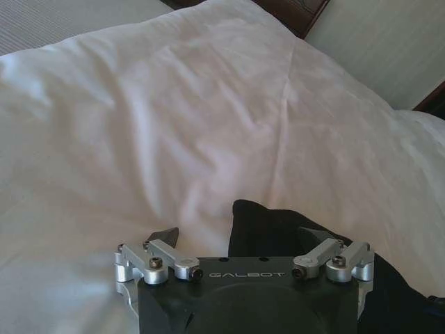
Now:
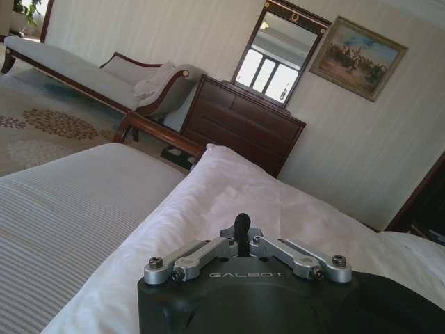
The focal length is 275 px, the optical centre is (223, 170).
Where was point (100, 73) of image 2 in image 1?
out of view
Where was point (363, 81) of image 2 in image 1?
out of view
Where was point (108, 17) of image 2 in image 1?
out of view
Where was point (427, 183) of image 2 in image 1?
out of view
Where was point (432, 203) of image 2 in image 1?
out of view
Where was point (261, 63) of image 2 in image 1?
out of view
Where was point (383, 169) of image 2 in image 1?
[409, 61]
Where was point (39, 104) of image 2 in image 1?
out of view
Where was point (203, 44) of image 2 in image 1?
out of view
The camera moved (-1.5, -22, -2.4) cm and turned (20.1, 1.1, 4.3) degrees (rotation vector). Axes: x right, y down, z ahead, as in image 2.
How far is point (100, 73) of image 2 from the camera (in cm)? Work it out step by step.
Match in image 1: out of view, so can't triangulate
Estimated depth ≈ 293.3 cm
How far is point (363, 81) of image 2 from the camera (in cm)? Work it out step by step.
Match in image 1: out of view, so can't triangulate
Estimated depth ≈ 298.5 cm
